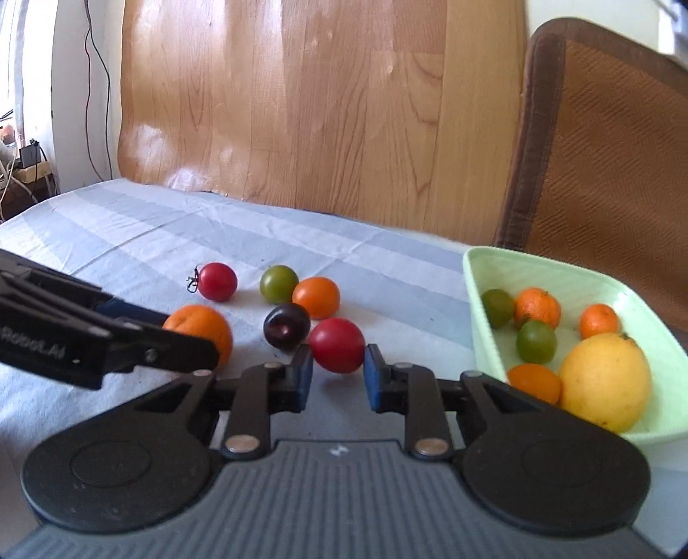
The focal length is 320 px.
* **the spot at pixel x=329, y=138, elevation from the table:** 4.0 inches
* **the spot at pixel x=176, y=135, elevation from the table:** 3.6 inches
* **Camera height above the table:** 5.3 inches
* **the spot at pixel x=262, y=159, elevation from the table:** 2.4 inches
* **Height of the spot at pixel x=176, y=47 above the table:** 10.5 inches
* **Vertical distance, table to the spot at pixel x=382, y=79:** 7.3 inches
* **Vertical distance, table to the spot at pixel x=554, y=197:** 3.7 inches
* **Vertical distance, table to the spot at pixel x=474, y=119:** 6.1 inches
